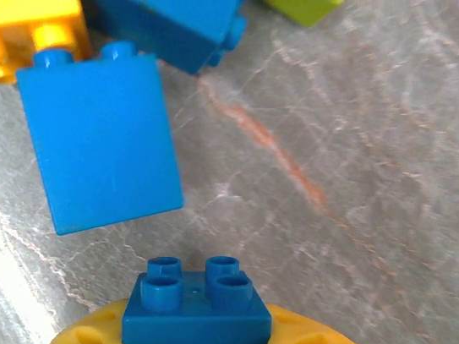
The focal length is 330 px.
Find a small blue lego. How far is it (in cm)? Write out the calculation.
Pixel: (198, 325)
Endpoints: (121, 331), (270, 328)
Apparent size = √((270 − 121)² + (331 − 328)²) = 149 px
True size ≈ 3.1 cm
Depth = focal length × true size ÷ apparent size = 330 × 3.1 ÷ 149 = 6.9 cm
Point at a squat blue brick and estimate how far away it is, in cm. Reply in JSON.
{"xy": [190, 34], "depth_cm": 8.4}
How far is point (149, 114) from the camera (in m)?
0.080
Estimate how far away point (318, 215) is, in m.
0.132
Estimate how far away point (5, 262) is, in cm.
10.3
